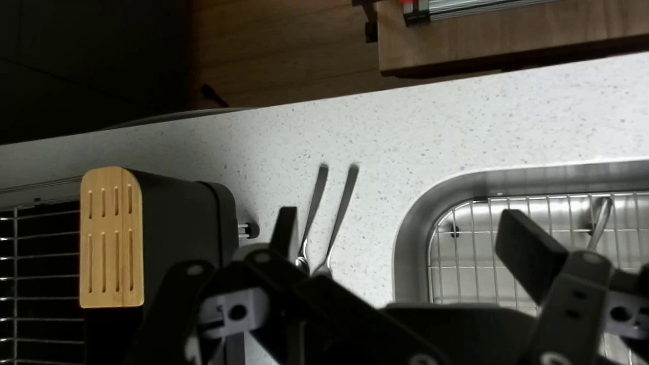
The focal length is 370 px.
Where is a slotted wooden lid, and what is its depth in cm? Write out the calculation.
Location: (111, 267)
Endpoints: (109, 167), (111, 307)
Span in pixels = sqrt((111 - 109)^2 + (307 - 167)^2) = 140 px
Actual span: about 10.9 cm
Depth = focal length * actual span / span in pixels = 370 * 10.9 / 140 = 28.8 cm
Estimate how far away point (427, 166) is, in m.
0.404
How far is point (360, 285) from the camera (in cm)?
41.8
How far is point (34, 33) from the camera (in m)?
1.019
